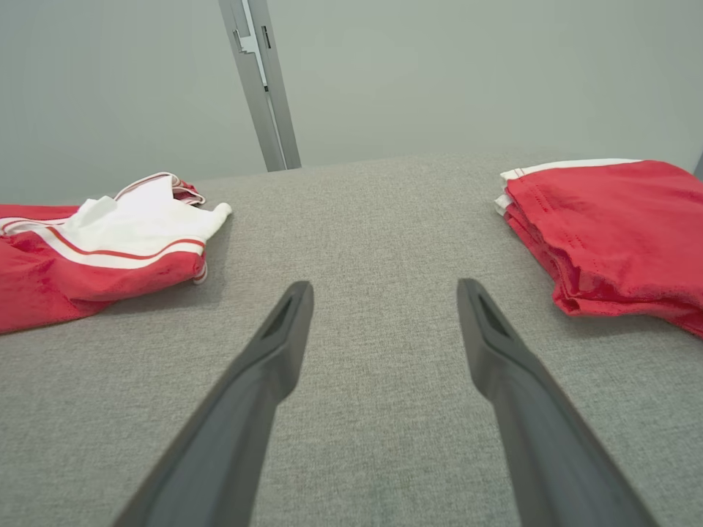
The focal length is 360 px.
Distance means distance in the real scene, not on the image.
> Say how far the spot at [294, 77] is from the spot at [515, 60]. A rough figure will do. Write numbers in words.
Four hundred twenty-one millimetres
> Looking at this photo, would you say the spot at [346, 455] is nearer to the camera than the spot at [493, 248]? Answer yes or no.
Yes
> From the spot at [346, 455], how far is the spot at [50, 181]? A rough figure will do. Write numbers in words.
Nine hundred nine millimetres
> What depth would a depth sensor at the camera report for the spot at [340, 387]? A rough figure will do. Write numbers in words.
One hundred ninety-three millimetres
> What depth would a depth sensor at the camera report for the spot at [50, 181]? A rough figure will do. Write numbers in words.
Seven hundred sixty-seven millimetres
